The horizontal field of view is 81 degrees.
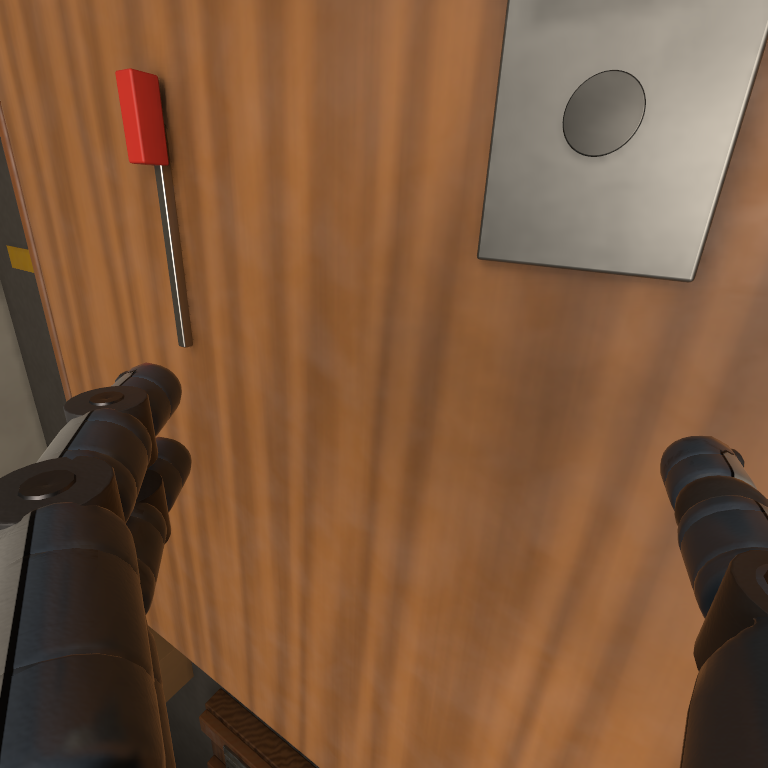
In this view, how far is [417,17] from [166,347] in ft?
1.14

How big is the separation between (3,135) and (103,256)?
19.4cm

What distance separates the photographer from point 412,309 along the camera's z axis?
0.915ft

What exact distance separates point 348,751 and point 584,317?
52.6cm

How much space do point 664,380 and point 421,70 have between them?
201 mm

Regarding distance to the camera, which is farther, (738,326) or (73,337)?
(73,337)

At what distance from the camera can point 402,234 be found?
0.27 meters

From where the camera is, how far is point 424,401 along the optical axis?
29.5 cm

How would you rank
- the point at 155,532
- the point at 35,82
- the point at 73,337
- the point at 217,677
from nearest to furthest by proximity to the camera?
the point at 155,532 < the point at 35,82 < the point at 73,337 < the point at 217,677

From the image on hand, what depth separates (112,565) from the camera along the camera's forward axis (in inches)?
2.26

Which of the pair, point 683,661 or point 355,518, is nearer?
point 683,661

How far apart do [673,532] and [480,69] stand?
0.26 m

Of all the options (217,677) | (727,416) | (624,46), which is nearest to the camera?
(624,46)

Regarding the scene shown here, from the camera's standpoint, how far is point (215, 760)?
9.230 feet

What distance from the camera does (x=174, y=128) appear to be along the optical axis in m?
0.34

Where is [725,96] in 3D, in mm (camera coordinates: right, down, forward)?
(130, -110, 170)

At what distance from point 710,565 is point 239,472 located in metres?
0.41

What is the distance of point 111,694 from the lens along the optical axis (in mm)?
42

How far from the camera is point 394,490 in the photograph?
334mm

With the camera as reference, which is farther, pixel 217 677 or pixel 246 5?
pixel 217 677

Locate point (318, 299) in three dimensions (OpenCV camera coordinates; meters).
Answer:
(-0.047, -0.060, 0.317)

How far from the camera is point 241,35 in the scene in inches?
11.22

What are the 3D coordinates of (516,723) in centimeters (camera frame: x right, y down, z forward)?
(10.1, 25.8, 33.9)
